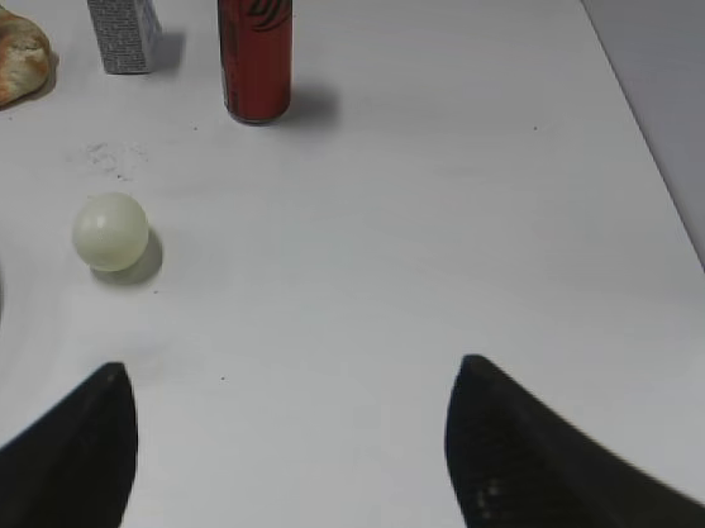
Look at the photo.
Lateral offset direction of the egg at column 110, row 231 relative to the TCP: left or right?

left

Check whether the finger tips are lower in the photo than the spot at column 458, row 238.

yes

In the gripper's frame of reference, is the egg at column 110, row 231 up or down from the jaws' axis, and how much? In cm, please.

down by 5.9

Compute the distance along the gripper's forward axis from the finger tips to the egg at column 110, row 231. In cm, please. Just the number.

26.9

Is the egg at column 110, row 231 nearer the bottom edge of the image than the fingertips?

no

